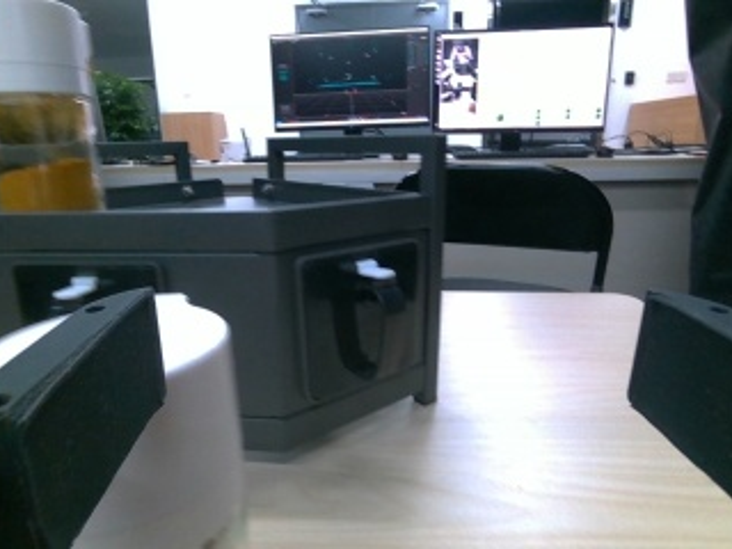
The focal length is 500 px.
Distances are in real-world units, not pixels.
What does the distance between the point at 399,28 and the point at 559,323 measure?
1.674 meters

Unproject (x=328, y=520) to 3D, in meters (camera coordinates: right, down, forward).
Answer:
(-0.016, 0.107, 0.214)

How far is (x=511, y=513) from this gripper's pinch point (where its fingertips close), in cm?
15.8

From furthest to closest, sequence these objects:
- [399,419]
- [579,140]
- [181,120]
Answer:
[181,120] → [579,140] → [399,419]

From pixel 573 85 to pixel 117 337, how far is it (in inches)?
76.35

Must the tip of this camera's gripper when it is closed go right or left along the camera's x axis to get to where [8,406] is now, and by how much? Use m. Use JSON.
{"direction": "left", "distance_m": 0.047}

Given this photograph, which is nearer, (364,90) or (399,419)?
(399,419)

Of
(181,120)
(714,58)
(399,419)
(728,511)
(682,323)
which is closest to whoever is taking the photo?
(682,323)

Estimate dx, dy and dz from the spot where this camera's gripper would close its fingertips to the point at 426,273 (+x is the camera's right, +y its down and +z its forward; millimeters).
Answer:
(29, -7, 169)

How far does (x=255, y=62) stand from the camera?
359.1 centimetres

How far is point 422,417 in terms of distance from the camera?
301 millimetres

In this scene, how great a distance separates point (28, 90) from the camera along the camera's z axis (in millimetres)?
250

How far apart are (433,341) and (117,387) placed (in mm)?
234

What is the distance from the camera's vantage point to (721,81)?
47.17 inches

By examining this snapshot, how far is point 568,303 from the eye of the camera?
0.531 meters

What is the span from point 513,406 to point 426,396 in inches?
2.19

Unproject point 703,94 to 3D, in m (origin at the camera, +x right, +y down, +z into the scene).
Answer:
(0.835, -0.446, 1.255)

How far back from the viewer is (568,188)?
92.9cm

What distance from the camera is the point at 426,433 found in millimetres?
284

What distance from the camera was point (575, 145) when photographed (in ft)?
5.878

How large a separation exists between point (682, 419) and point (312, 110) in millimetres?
1981

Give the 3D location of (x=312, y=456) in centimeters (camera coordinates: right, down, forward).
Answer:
(-2.8, 9.6, 26.0)

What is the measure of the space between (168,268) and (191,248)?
15 mm

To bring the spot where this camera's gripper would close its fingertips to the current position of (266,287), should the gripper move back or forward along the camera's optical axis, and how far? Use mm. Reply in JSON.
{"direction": "forward", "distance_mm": 108}

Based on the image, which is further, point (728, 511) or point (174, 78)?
point (174, 78)

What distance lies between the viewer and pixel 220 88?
3692 mm

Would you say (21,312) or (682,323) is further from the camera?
(21,312)
